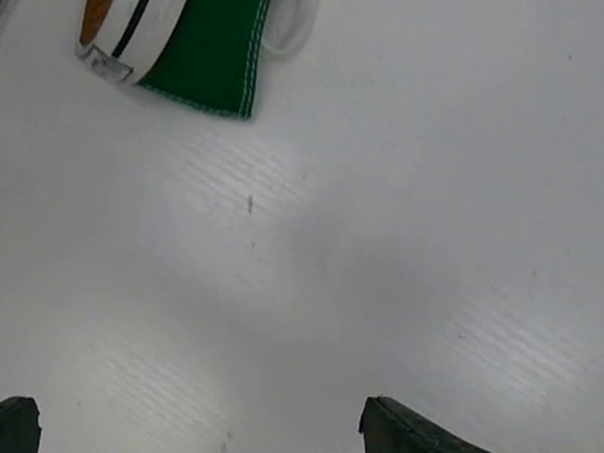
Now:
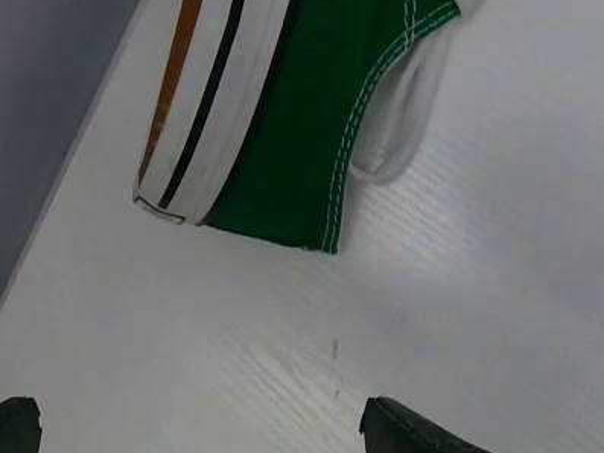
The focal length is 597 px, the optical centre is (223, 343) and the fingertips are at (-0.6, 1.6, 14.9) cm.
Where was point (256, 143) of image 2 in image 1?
out of view
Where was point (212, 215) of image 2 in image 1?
[153, 71]
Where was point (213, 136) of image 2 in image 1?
out of view
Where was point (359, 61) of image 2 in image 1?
out of view
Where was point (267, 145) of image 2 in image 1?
[204, 1]
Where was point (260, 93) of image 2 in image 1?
out of view
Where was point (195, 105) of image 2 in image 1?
out of view
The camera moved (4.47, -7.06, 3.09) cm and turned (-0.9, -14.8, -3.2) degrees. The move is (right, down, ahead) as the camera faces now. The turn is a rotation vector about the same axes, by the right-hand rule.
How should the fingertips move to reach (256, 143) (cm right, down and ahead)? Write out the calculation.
Match in image 1: out of view, so can't triangulate
Depth ≈ 18.8 cm
Right of the camera = (x - centre x) × depth / focal length = (256 - 223) × 18.8 / 597 = 1.0 cm
Down from the camera = (y - centre y) × depth / focal length = (143 - 343) × 18.8 / 597 = -6.3 cm
From the fingertips = (right, down, depth) - fingertips = (1.0, -6.3, 18.8) - (-0.6, 1.6, 14.9) = (1.6, -7.9, 3.9) cm
Would closing now pinch that exact spot? no
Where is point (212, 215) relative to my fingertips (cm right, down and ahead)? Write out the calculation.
Match in image 1: (153, 71)
Lens distortion: small
Without the rotation = (153, 71) rotated by (0.9, 14.8, 3.2) degrees = (324, 59)
Shift in y = 59 - 215 = -156 px
Pixels from centre = 59 - 343 = -284 px
Depth = (focal length × move down - pixels from centre × move ahead) / shift = (597 × (-7.06) - (-284) × 3.09) / (-156) = (-4214.82 - (-877.56)) / (-156) = -3337.26 / (-156) = 21.4 cm
Right of the camera = (x - centre x) × depth / focal length = (212 - 223) × 21.4 / 597 = -0.4 cm
Down from the camera = (y - centre y) × depth / focal length = (215 - 343) × 21.4 / 597 = -4.6 cm
From the fingertips = (right, down, depth) - fingertips = (-0.4, -4.6, 21.4) - (-0.6, 1.6, 14.9) = (0.2, -6.2, 6.5) cm
Would closing now pinch that exact spot? no
